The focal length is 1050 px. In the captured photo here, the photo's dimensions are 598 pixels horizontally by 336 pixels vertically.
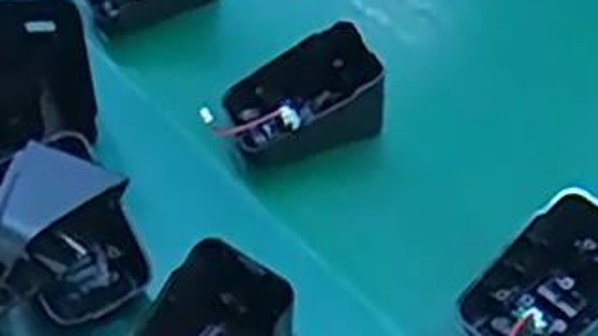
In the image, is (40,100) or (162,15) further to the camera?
(162,15)

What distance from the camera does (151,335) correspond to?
1.191ft

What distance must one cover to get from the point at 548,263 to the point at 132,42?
0.238 metres

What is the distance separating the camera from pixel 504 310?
15.26 inches

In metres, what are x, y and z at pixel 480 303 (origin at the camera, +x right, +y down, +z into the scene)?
(0.068, 0.051, 0.393)

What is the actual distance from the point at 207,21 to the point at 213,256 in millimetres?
203

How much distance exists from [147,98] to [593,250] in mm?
211

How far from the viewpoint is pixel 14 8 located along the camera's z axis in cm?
43.9

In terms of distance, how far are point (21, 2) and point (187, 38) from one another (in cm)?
11.3

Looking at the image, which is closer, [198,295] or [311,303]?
[198,295]

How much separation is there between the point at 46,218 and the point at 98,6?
0.215m

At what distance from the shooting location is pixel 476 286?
0.390m

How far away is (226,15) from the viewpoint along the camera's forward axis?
0.542 m

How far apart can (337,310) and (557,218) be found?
9.2 centimetres

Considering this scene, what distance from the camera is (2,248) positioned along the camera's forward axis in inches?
13.14

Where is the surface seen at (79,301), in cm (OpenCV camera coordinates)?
(-8.4, 5.1, 40.0)

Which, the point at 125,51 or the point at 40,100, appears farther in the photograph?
the point at 125,51

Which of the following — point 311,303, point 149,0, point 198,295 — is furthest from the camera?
point 149,0

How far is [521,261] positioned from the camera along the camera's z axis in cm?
39.5

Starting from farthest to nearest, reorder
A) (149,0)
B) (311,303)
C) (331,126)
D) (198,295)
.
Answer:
(149,0)
(331,126)
(311,303)
(198,295)

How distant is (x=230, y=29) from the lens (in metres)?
0.538

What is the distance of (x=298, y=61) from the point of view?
1.542 feet

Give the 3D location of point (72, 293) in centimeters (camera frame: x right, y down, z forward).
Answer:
(-8.7, 4.8, 39.8)
